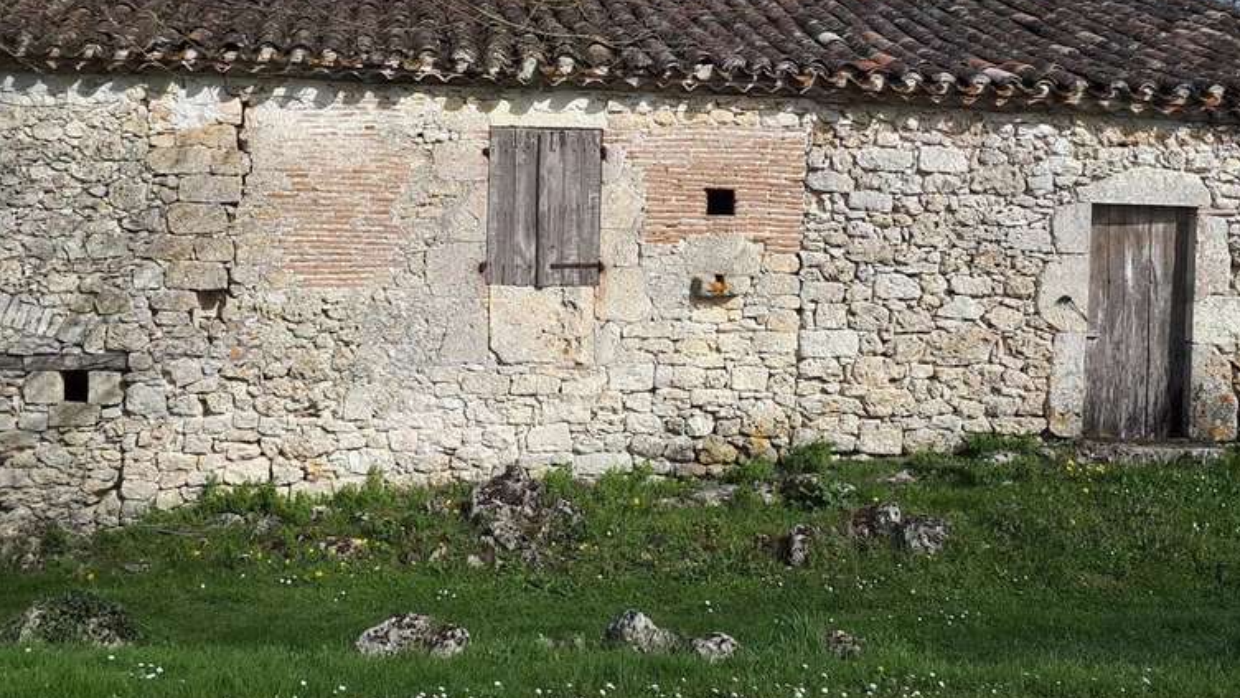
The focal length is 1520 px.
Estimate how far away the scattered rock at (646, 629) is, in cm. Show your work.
Opposite edges: (609, 623), (681, 644)
True span ≈ 33.1 cm
Span in pixels = sqrt((681 - 609)^2 + (644 - 623)^2) = 75 px
Depth = focal length * true span / span in pixels = 1520 * 33.1 / 75 = 670.8 cm
